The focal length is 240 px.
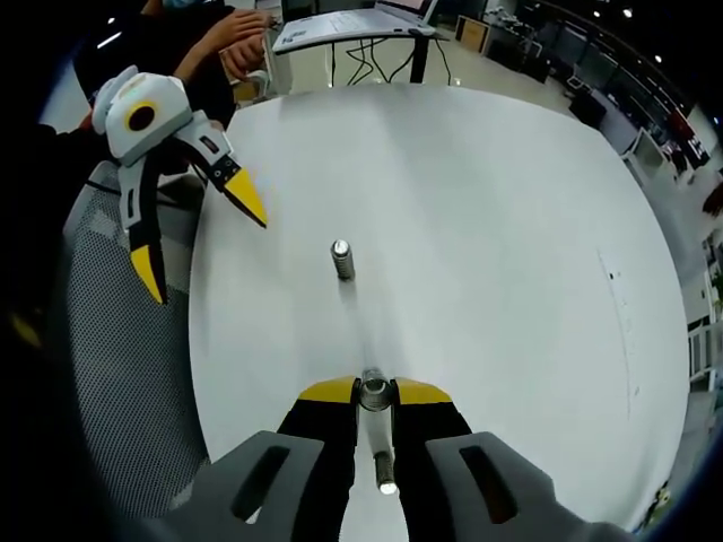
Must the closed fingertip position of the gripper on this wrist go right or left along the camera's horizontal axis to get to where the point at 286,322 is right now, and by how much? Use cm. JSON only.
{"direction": "left", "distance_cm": 8.2}

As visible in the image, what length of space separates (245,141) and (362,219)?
25.7cm

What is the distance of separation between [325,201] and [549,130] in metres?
0.56

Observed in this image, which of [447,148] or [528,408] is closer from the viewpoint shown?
[528,408]

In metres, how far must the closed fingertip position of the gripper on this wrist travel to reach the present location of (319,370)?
0.09

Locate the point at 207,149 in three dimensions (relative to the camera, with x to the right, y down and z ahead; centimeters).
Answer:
(-13.3, -10.3, 14.2)

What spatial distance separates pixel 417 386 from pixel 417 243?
0.17m

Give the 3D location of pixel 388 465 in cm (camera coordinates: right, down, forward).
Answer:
(1.4, 15.1, 14.5)

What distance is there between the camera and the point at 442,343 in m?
0.21

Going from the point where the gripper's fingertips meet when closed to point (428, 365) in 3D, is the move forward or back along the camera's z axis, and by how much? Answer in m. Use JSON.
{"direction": "forward", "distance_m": 0.074}

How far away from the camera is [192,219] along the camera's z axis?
0.819 feet

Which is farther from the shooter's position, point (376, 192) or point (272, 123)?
point (272, 123)

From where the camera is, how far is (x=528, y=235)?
9.92 inches

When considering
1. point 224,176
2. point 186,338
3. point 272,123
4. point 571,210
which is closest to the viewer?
point 224,176

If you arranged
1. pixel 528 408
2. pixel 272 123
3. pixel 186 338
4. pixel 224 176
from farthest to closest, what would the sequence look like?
pixel 272 123, pixel 186 338, pixel 528 408, pixel 224 176

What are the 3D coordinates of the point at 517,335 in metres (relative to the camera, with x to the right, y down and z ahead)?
(0.152, 0.063, 0.208)

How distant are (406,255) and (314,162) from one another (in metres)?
0.18

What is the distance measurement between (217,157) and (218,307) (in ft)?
0.49

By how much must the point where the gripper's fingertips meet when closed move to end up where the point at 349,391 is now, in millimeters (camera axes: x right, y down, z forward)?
(-13, -12, -32)

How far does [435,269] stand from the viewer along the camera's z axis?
9.15 inches

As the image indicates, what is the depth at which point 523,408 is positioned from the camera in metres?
0.18

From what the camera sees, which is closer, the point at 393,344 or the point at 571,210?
the point at 393,344

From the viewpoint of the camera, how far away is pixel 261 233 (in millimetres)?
244

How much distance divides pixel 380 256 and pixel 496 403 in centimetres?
18.8

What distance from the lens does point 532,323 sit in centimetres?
21.2

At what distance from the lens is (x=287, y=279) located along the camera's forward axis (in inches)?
8.87

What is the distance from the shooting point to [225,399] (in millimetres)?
179
